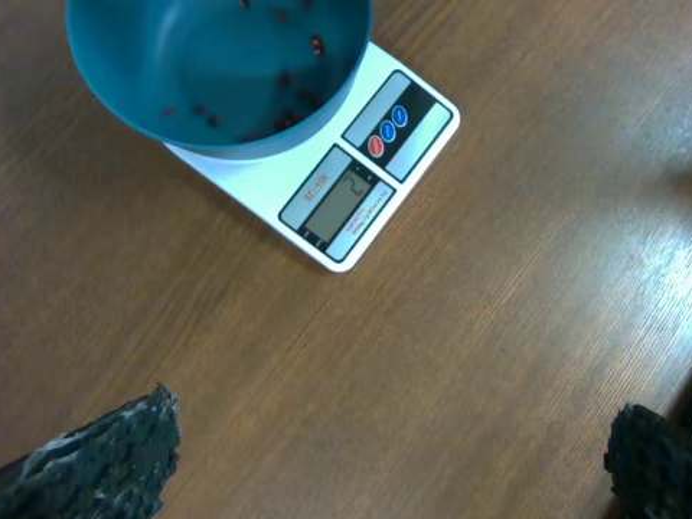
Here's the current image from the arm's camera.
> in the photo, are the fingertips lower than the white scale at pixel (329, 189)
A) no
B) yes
B
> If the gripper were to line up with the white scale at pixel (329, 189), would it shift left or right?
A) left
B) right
A
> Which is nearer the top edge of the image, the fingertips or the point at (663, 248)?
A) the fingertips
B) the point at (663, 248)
B
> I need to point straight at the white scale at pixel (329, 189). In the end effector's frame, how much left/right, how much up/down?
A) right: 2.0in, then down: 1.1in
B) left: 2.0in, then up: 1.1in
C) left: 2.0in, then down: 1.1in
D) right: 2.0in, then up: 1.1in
C
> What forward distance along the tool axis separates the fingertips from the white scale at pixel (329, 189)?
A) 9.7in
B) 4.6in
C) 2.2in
A
